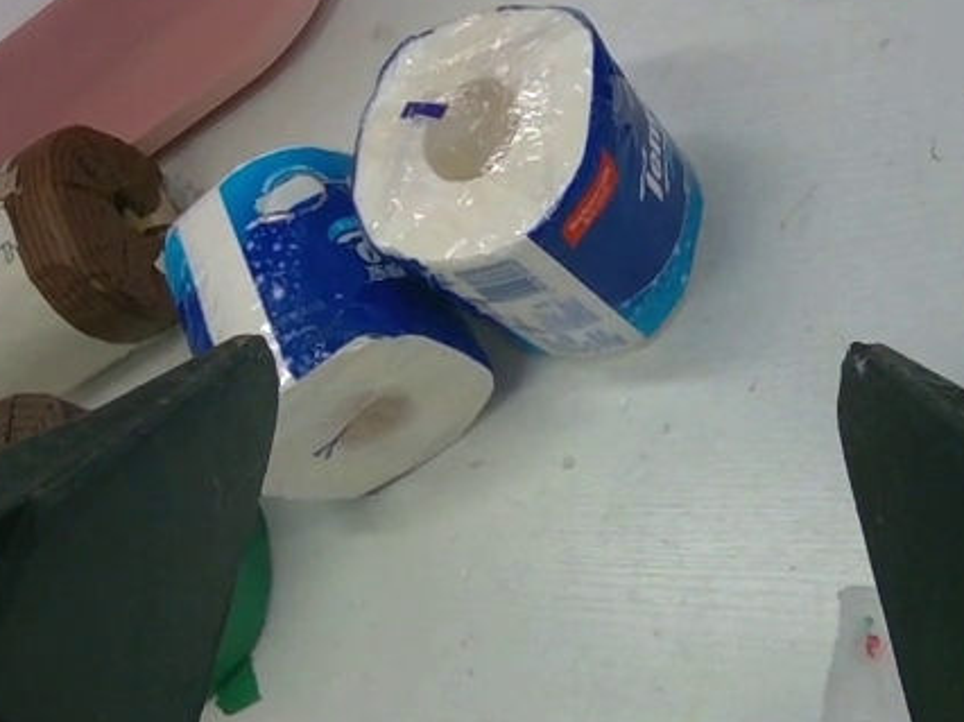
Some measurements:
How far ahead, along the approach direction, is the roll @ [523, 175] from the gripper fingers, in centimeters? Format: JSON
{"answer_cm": 14.6}
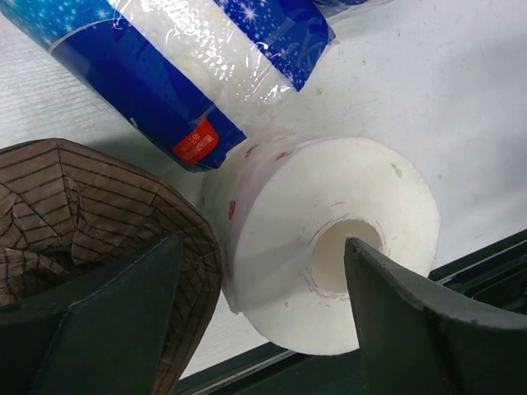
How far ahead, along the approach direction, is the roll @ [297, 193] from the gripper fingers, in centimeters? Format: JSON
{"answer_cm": 1.9}
